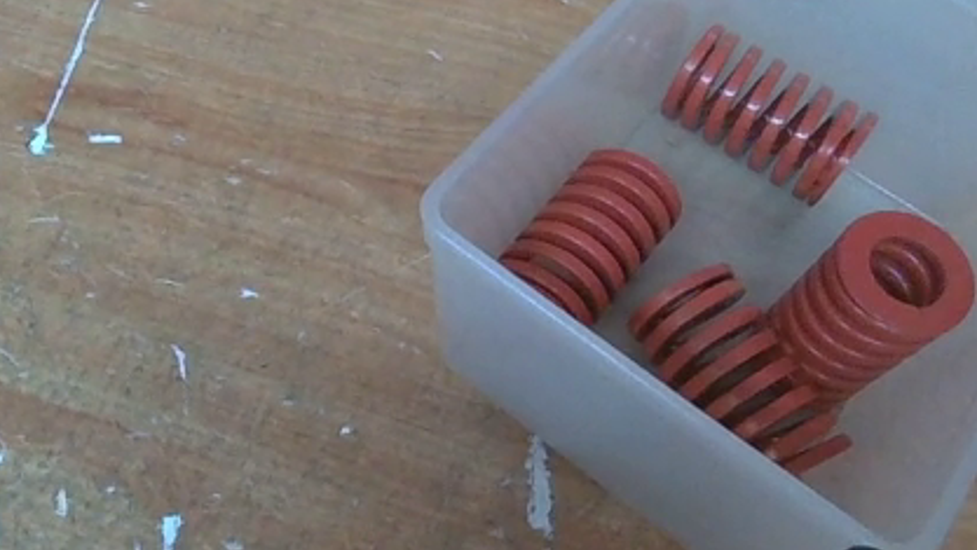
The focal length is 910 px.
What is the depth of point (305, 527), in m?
0.22
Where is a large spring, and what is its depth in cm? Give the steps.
Location: (872, 307)
Endpoints: (837, 242), (910, 354)
Size in pixels = √((910 - 837)² + (354 - 242)²) = 134 px
True size ≈ 2.9 cm
Distance = focal length × true size / size in pixels = 910 × 2.9 / 134 = 19.7 cm
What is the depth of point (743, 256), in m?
0.25
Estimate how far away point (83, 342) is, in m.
0.24
